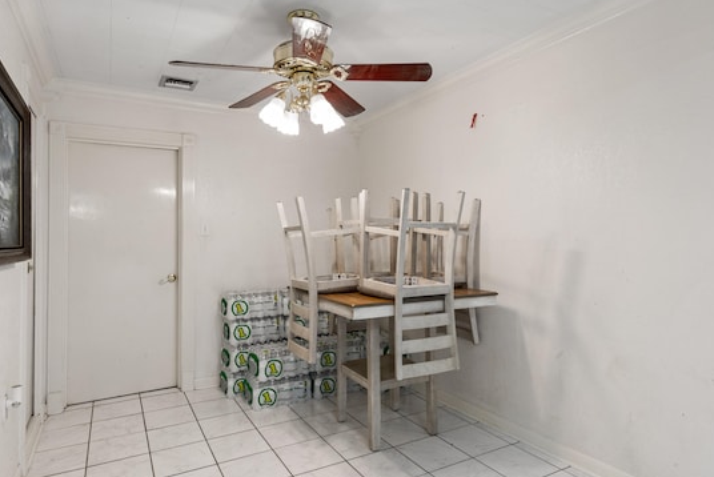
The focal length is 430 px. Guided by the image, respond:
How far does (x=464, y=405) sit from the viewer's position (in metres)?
3.16

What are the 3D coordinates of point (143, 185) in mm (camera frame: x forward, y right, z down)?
(3518, -1779, -438)

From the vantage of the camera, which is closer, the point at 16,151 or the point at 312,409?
the point at 16,151

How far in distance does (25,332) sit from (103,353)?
3.60 feet

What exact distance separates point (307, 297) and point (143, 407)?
1.66m

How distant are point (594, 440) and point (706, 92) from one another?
69.3 inches

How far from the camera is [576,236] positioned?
2441mm

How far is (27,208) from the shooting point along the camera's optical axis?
205 cm

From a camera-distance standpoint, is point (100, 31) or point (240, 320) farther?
point (240, 320)

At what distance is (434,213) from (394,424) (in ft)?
5.14

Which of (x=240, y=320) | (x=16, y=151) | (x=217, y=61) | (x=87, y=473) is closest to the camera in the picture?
(x=16, y=151)

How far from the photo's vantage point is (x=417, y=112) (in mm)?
3614

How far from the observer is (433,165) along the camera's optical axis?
3473 millimetres

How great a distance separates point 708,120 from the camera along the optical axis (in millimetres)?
1935

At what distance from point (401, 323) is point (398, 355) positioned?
170mm

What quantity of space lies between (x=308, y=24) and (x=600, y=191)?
172 centimetres

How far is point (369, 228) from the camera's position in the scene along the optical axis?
2462mm

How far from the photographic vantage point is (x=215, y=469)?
2.34m

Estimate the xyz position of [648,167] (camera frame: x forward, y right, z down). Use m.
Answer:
(2.13, 1.39, -0.34)

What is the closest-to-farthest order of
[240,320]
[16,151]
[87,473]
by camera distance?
[16,151] → [87,473] → [240,320]

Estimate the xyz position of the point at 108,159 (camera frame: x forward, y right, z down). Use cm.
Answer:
(338, -199, -64)

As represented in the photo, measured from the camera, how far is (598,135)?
234 centimetres

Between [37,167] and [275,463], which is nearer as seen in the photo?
[275,463]
